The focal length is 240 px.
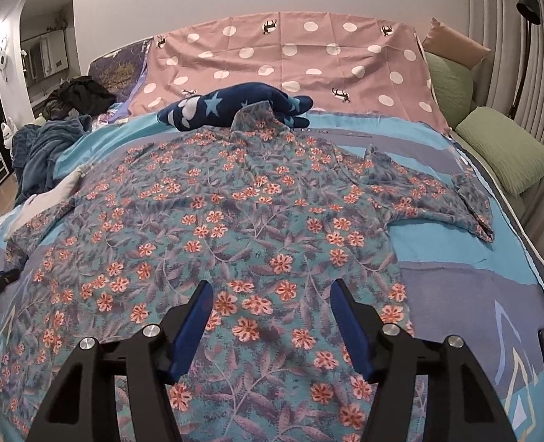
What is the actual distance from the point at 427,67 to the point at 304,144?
3.442ft

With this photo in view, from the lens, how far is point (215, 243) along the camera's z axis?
0.727 feet

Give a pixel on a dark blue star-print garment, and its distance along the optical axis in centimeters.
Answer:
[233,105], 42.0 centimeters

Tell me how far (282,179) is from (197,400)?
10.32 inches

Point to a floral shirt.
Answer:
(245,220)

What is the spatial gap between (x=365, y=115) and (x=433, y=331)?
0.751 meters

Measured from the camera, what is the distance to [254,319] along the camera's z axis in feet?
0.536

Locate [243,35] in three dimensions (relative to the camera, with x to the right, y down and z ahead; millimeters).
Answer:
(-139, -903, 881)

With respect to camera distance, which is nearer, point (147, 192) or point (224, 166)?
point (147, 192)

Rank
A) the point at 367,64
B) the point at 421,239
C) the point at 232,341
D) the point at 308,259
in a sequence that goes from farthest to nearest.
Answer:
the point at 367,64 > the point at 421,239 > the point at 308,259 > the point at 232,341

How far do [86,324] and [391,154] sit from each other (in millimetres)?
503

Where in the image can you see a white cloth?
(53,197)

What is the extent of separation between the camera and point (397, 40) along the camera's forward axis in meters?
0.783

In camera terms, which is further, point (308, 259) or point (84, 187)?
point (84, 187)

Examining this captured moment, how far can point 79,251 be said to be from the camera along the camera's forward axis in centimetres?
21.2

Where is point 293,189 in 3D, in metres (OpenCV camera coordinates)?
(0.027, -0.040, 0.290)

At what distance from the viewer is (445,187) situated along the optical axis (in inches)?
12.48

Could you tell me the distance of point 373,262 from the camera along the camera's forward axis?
0.204 meters

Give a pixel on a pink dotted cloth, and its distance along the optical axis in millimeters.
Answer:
[295, 51], 874 millimeters

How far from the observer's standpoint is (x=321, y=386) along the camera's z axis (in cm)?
12.4

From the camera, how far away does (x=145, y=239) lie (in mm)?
227
